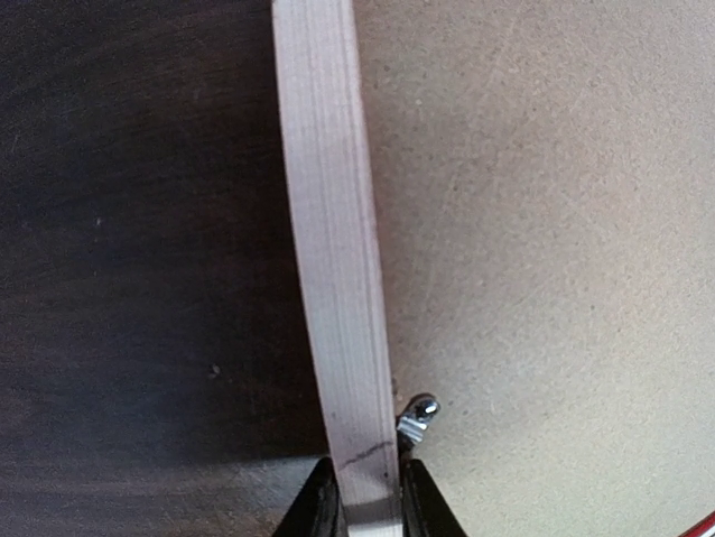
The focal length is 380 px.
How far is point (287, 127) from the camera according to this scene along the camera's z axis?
71 mm

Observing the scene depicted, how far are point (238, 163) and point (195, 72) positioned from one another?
1.02 inches

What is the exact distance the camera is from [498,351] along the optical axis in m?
0.094

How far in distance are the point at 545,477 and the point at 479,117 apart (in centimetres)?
11.7

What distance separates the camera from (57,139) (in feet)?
0.246

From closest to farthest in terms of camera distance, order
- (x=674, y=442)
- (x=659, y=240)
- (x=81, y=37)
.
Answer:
(x=81, y=37) → (x=659, y=240) → (x=674, y=442)

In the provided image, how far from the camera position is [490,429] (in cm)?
9.9

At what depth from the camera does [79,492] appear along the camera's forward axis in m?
0.098

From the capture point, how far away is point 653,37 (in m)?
0.078

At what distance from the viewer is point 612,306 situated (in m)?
0.094

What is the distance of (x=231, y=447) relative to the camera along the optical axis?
0.321 ft

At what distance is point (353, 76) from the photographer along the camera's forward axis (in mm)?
69

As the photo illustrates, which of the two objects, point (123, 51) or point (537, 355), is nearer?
point (123, 51)

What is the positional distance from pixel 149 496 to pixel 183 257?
0.087 m

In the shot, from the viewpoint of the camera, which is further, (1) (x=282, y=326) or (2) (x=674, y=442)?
(2) (x=674, y=442)

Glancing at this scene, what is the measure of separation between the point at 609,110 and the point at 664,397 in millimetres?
106

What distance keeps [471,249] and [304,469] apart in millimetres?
79

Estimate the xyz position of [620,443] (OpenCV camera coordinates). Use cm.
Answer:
(9.8, 6.4, 10.6)

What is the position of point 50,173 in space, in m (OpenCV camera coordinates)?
(-0.083, -0.026, 0.077)

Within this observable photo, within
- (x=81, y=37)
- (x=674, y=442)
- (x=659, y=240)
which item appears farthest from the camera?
(x=674, y=442)

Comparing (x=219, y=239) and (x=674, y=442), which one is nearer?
(x=219, y=239)

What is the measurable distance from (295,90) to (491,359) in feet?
0.266

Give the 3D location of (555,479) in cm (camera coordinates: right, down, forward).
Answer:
(7.0, 7.4, 10.6)
